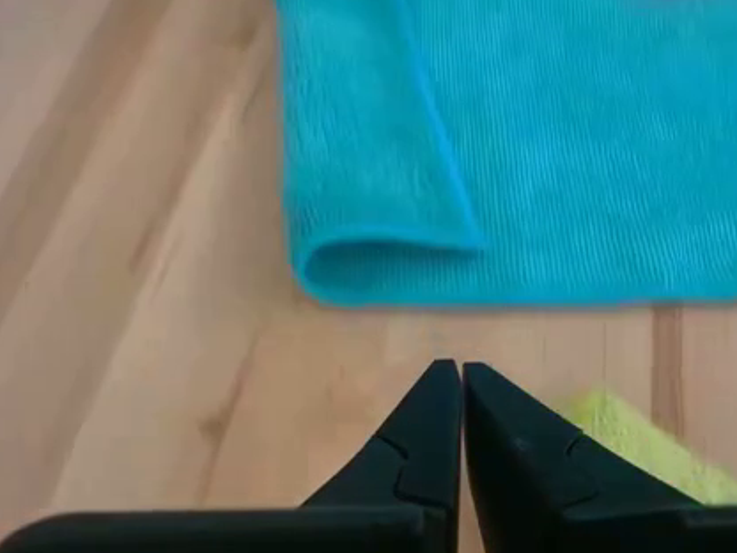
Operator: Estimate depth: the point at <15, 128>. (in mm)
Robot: Roughly 251 mm.
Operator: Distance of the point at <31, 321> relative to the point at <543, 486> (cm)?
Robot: Around 19.9 cm.
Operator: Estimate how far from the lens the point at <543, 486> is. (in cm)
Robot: Maybe 6.1 cm.
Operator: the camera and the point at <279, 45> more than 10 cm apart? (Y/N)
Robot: Y
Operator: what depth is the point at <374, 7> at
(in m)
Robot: About 0.258 m from the camera.
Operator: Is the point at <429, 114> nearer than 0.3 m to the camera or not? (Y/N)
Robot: Y
